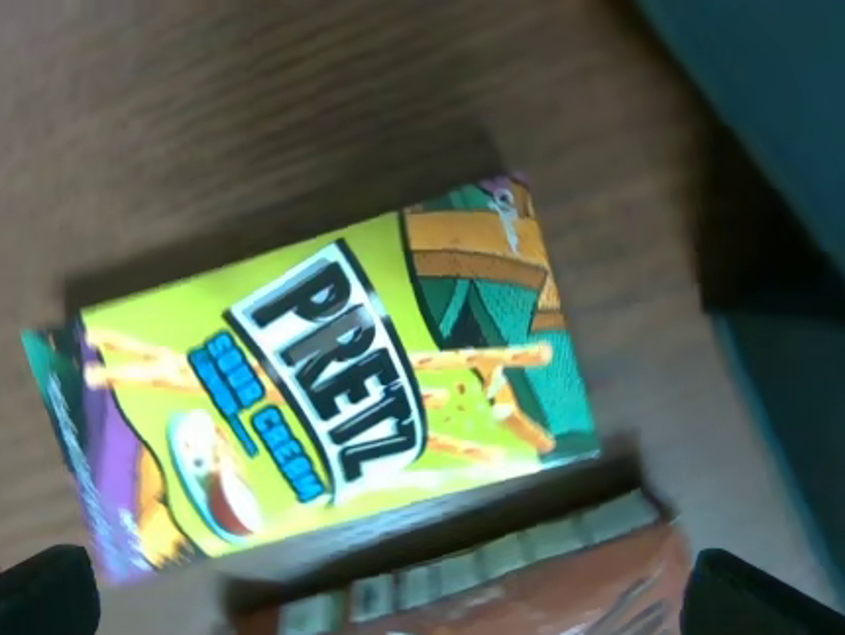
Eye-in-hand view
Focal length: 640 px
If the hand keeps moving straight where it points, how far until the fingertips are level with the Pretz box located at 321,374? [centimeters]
~8.2 cm
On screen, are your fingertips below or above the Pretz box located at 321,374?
below
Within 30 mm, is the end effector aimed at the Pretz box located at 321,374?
yes
